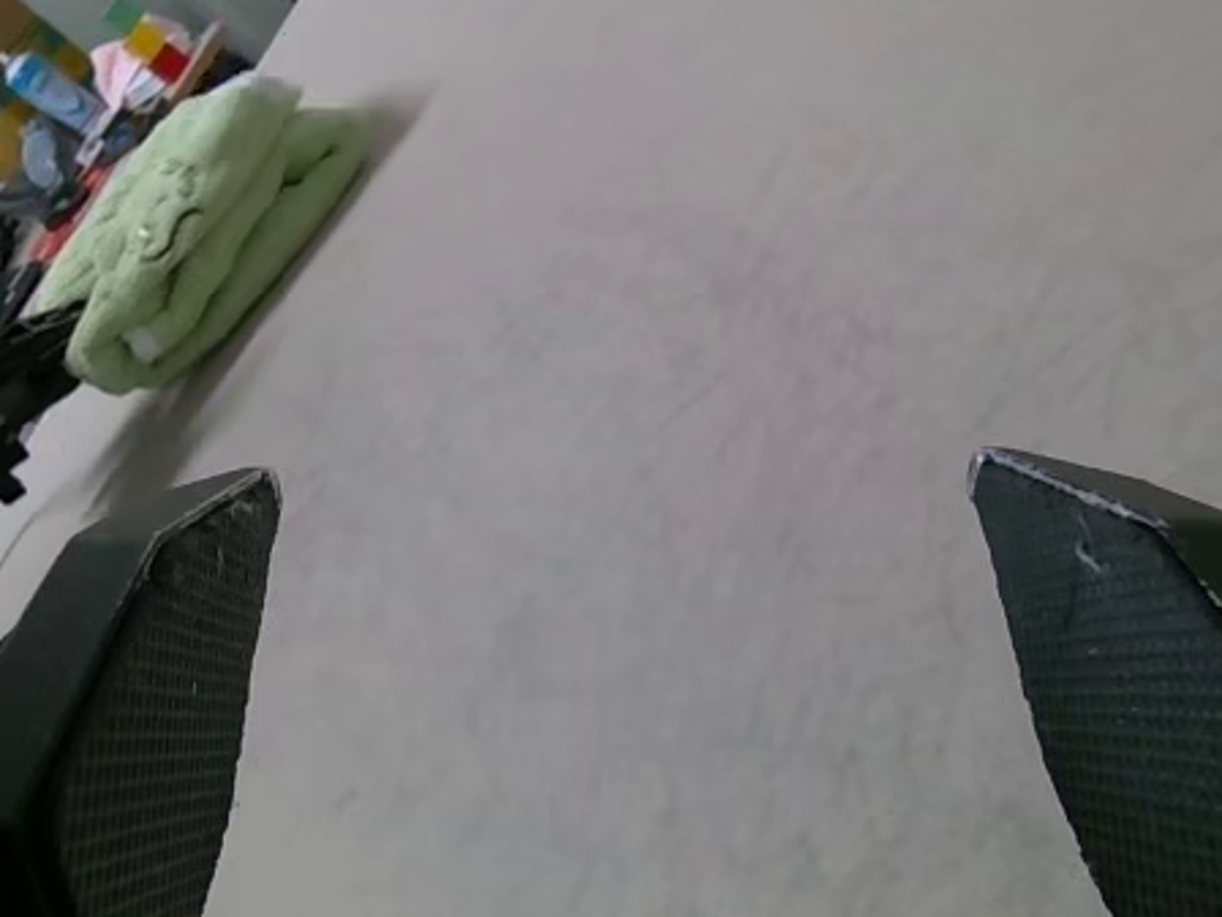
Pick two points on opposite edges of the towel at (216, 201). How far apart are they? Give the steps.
Actual span ≈ 14.3 cm
Opposite edges: (77, 372), (294, 106)
Span in pixels = √((294 − 77)² + (372 − 106)²) = 343 px
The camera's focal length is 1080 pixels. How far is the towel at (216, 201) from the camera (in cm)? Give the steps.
Depth = focal length × actual span / span in pixels = 1080 × 14.3 / 343 = 45.0 cm
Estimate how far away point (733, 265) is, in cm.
22.6
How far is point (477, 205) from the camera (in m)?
0.341
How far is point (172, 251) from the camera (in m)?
0.433
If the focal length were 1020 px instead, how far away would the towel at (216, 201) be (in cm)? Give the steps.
Depth = focal length × actual span / span in pixels = 1020 × 14.3 / 343 = 42.5 cm
